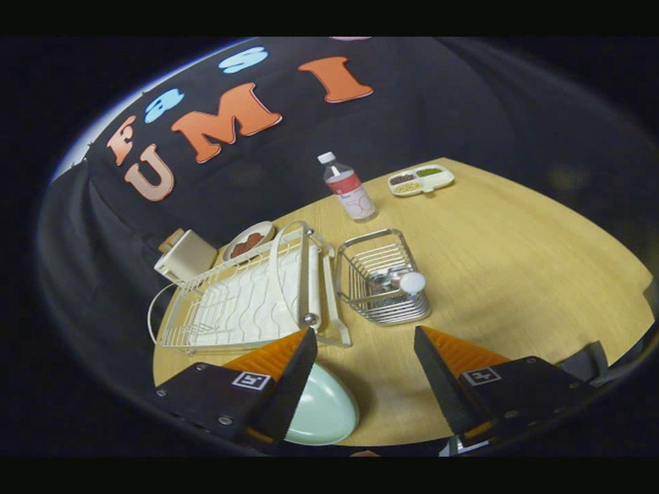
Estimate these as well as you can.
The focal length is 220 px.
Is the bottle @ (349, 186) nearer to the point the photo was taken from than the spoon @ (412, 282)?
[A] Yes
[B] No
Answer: B
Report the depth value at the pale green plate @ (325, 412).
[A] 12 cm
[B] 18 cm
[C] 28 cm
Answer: B
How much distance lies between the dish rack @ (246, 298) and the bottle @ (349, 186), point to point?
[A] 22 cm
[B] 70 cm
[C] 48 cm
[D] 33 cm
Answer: D
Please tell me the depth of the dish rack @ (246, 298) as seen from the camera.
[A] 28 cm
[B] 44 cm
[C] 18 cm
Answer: B
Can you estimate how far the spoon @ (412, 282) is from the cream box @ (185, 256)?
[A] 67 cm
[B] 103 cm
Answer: A
